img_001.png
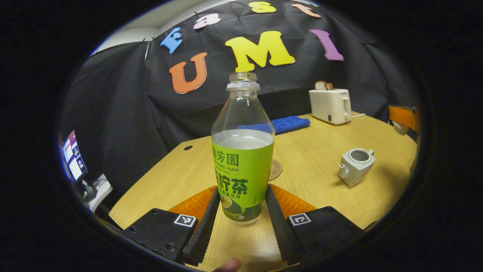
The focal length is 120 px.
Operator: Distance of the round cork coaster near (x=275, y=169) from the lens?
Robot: I'd say 264 mm.
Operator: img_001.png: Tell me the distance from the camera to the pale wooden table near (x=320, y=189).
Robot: The camera is 167 mm from the pale wooden table near (x=320, y=189).
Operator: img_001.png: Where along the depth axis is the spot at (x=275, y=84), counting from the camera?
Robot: Approximately 559 mm.
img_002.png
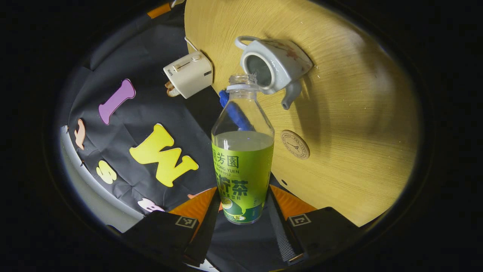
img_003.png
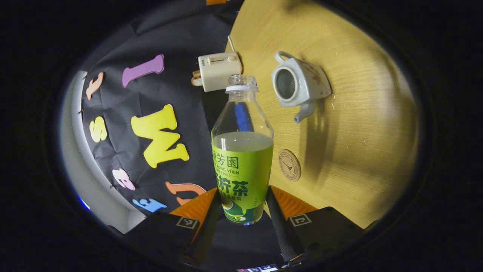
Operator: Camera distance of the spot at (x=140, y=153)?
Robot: It's roughly 559 mm from the lens.
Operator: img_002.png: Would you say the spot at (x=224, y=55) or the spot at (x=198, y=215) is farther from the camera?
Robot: The spot at (x=224, y=55).
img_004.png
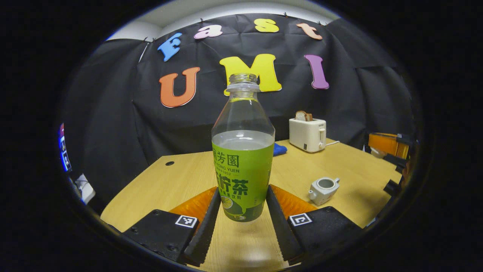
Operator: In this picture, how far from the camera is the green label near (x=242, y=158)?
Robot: Around 93 mm.
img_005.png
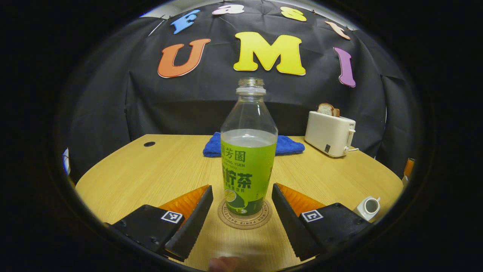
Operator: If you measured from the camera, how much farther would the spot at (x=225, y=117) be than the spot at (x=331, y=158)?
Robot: That's about 173 mm.
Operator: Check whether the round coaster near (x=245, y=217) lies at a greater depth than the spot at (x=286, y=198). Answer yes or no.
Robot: Yes.
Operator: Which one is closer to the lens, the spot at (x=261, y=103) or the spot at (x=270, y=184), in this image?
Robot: The spot at (x=261, y=103), by the look of it.
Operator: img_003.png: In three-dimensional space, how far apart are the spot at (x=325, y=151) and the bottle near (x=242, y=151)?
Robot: That's roughly 158 mm.
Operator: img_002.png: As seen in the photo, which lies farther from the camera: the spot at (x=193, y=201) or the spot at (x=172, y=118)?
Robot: That would be the spot at (x=172, y=118).
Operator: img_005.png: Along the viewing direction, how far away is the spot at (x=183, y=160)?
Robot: The camera is 332 mm from the spot at (x=183, y=160).
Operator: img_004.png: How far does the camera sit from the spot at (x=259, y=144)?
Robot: Roughly 96 mm.
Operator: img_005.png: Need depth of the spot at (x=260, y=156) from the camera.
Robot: Its depth is about 111 mm.
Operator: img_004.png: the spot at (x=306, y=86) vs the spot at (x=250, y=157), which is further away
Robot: It would be the spot at (x=306, y=86).
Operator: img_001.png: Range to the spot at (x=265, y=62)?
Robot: Roughly 515 mm from the viewpoint.
